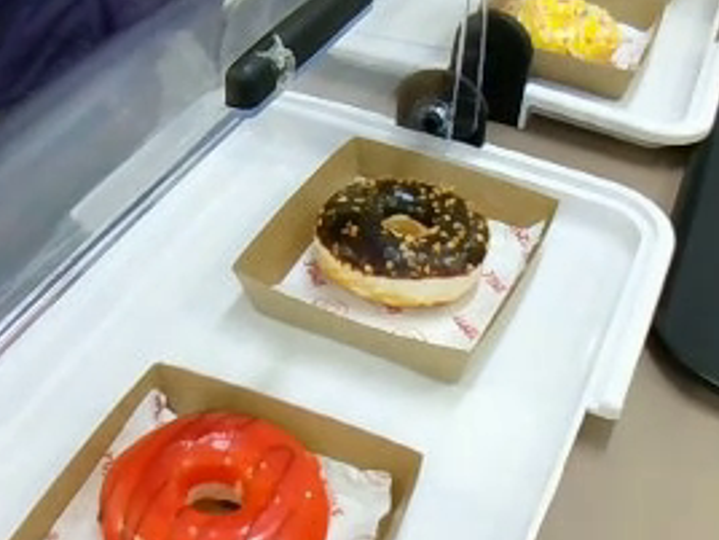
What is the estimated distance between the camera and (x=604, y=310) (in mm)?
518

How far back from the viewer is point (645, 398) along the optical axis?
0.477 meters

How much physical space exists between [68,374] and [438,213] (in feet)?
0.703

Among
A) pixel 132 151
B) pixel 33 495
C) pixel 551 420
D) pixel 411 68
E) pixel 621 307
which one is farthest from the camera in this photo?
pixel 411 68

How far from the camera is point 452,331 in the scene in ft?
1.616

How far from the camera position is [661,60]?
0.752 m

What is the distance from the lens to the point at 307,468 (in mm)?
389

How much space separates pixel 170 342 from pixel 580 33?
41.7cm

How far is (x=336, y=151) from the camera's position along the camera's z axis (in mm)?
562

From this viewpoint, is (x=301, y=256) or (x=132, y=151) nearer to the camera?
(x=132, y=151)

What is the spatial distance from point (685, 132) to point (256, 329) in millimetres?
329

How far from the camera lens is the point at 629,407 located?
1.548ft

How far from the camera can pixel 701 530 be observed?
415 mm

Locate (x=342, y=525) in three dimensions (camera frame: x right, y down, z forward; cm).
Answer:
(-0.7, 10.6, 39.6)

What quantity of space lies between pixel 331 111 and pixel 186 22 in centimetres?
26.3

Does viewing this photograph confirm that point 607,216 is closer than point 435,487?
No

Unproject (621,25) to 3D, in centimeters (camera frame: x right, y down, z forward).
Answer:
(22.2, -21.0, 79.4)

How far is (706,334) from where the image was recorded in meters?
0.515

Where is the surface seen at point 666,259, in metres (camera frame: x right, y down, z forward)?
(0.171, -0.008, 0.524)

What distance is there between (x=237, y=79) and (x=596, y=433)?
26.2 cm

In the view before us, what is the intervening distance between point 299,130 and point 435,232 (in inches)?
5.68

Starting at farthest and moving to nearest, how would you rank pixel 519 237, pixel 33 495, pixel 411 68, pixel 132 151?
1. pixel 411 68
2. pixel 519 237
3. pixel 33 495
4. pixel 132 151

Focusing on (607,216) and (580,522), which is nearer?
(580,522)
